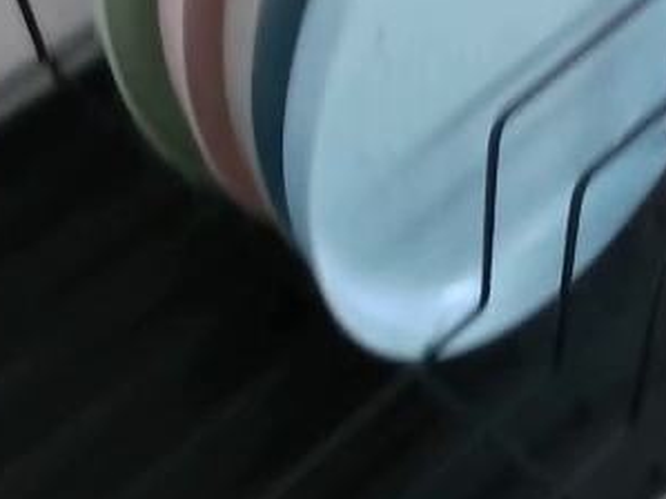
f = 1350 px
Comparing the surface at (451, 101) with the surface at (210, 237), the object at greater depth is the surface at (210, 237).
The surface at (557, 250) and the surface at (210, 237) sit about 5.3in from each other.
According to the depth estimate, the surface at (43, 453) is 16.8in from the camera.
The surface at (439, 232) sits 14.1in from the camera.
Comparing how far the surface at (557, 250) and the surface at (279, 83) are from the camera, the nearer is the surface at (279, 83).
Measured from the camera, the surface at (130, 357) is 17.7in away.
